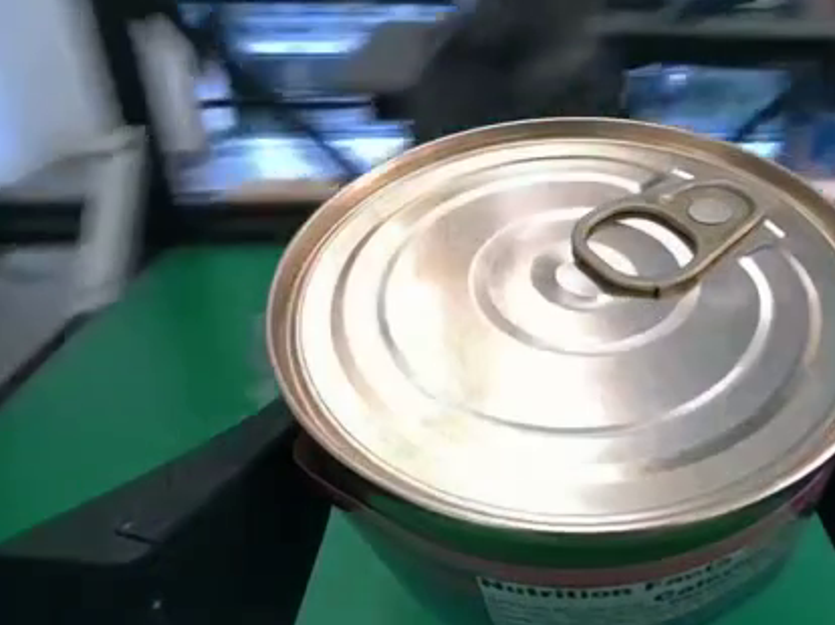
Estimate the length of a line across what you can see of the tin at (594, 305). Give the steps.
True size ≈ 8.7 cm
Endpoints: (420, 602), (694, 136)
Size in the image = √((694 − 420)² + (602 − 136)²) = 541 px
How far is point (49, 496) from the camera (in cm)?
33.3
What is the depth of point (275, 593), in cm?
8.2
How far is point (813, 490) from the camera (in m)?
0.079
